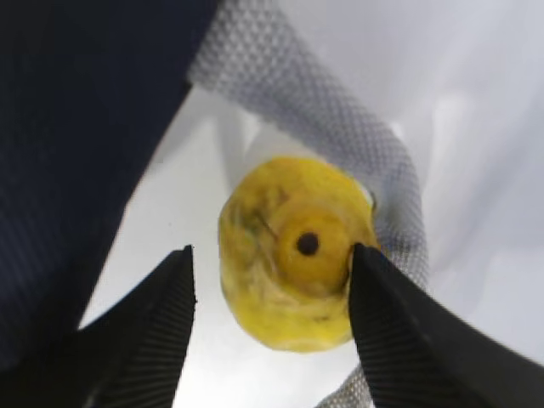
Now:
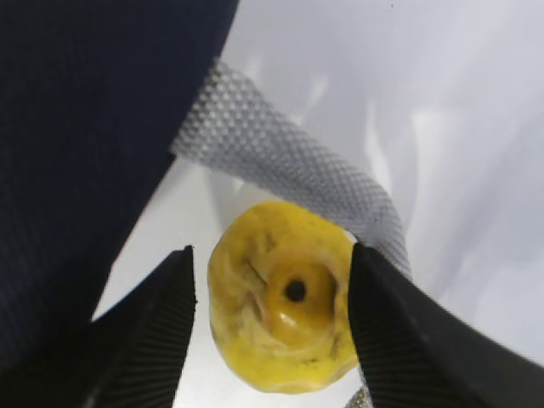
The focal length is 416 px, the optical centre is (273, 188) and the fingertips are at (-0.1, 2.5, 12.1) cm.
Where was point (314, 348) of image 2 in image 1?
[326, 305]
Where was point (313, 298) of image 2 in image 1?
[326, 253]
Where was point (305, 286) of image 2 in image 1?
[318, 240]
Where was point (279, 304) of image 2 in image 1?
[290, 259]
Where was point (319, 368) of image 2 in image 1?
[330, 326]
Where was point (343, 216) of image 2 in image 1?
[361, 170]
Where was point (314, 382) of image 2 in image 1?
[325, 341]
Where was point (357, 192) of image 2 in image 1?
[378, 144]
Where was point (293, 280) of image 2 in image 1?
[305, 233]
